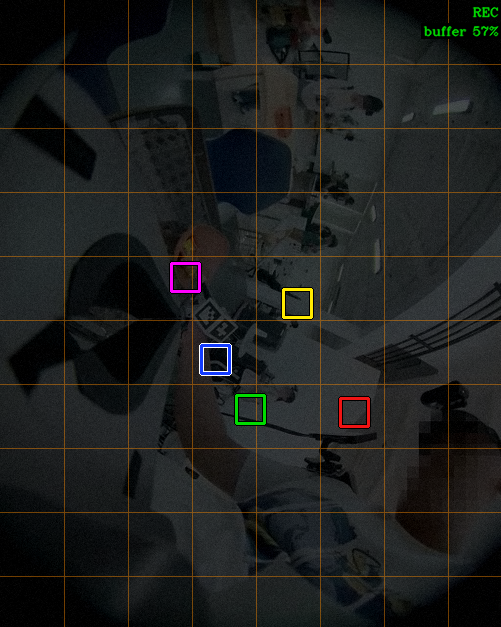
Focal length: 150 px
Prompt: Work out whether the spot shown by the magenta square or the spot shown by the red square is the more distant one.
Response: the spot shown by the red square

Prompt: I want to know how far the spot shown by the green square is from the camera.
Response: 263 cm

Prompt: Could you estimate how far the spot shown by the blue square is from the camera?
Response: 258 cm

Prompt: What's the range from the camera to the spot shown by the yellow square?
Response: 271 cm

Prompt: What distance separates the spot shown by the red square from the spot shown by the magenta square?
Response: 386 cm

